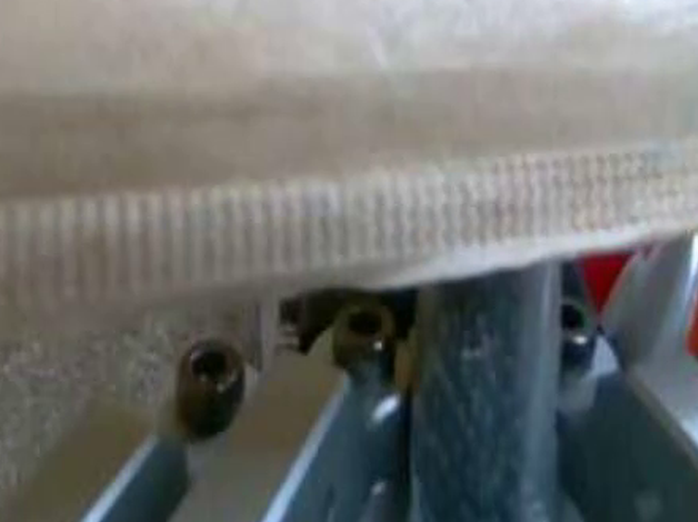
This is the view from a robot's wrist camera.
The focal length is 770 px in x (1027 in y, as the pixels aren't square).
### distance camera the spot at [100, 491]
around 79 mm

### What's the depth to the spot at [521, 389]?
around 97 mm

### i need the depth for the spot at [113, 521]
around 78 mm

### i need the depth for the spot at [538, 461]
around 99 mm

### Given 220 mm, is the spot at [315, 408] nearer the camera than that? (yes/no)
yes

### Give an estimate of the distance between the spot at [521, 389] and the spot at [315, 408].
around 26 mm

